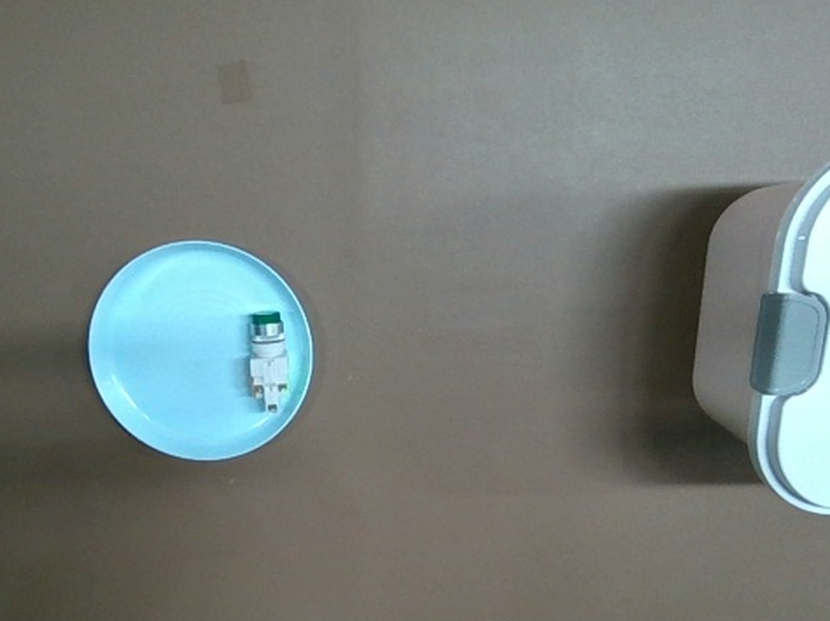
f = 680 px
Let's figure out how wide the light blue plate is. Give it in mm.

186 millimetres.

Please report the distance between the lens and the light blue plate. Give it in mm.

566 millimetres.

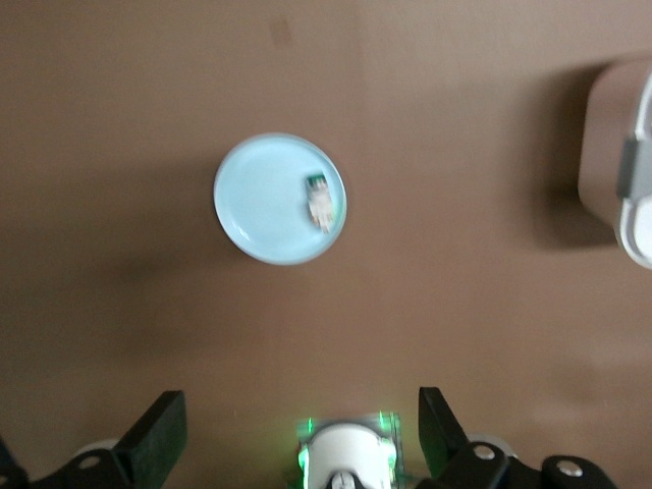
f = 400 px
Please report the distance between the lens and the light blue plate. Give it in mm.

563 millimetres.

